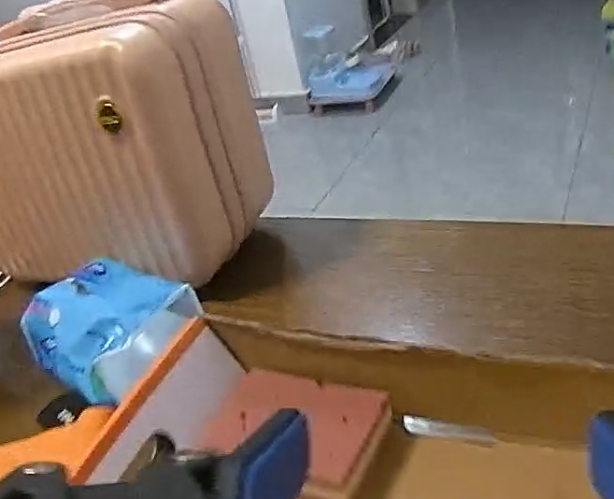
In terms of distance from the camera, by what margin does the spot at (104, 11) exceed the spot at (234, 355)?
about 9 centimetres
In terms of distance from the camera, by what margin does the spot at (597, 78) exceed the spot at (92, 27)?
about 216 centimetres
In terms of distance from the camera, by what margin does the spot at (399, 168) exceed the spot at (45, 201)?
about 178 centimetres
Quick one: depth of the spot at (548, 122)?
about 242 centimetres
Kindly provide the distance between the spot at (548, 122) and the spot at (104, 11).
about 216 centimetres
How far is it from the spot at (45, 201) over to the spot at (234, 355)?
about 26 centimetres
